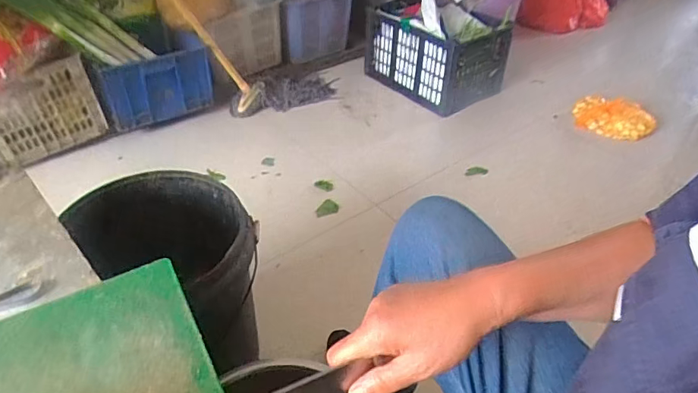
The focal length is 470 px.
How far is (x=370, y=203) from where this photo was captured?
52.72 inches

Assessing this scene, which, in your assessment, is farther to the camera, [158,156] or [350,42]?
[350,42]

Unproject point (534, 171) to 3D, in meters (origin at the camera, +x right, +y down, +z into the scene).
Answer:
(0.588, -0.078, 1.492)

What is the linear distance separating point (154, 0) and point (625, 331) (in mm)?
1629

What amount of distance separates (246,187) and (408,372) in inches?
39.98

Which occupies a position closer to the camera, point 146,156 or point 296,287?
point 296,287

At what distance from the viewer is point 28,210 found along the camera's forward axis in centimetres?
69.1

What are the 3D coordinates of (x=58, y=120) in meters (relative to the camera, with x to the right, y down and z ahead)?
(-0.856, -0.225, 1.388)

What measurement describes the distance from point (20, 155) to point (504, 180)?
1.443 meters

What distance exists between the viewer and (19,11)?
1.229 m

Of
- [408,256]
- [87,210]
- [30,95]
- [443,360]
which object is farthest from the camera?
[30,95]

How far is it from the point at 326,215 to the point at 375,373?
3.065ft

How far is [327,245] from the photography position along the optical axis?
1.208 metres

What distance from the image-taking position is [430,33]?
63.83 inches

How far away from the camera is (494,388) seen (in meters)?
0.475

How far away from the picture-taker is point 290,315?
3.401ft

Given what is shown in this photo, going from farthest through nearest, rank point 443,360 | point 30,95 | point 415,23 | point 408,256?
1. point 415,23
2. point 30,95
3. point 408,256
4. point 443,360

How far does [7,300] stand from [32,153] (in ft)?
3.333

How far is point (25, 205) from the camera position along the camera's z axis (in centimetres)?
70.0

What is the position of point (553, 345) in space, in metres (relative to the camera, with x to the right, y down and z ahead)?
(0.211, 0.154, 0.486)

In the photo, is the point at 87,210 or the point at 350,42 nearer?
the point at 87,210

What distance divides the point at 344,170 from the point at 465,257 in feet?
3.101

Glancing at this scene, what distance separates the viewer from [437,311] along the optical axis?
0.363 meters
